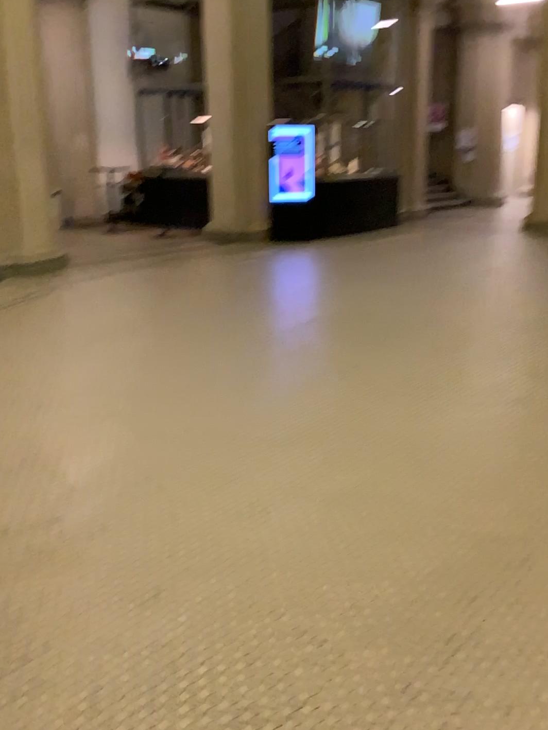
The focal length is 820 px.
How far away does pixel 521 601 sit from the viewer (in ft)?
8.87

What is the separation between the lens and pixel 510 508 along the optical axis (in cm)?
337

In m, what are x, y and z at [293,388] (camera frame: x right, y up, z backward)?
(0.12, -0.15, -4.97)

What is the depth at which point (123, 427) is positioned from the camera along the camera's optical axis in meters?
4.40

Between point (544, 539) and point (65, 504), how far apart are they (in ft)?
6.40

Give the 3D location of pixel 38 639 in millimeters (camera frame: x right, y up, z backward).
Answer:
(-725, -849, -2565)

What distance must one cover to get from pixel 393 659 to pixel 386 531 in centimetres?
81

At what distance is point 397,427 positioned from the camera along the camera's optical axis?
170 inches

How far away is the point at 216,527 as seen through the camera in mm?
3258

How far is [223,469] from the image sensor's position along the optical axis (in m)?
3.82

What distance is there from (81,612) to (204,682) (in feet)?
1.86

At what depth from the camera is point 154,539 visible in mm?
3173

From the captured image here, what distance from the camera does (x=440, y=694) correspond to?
2.27 meters

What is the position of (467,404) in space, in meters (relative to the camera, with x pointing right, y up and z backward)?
(1.10, -0.23, -4.61)

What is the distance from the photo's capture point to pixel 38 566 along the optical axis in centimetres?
299
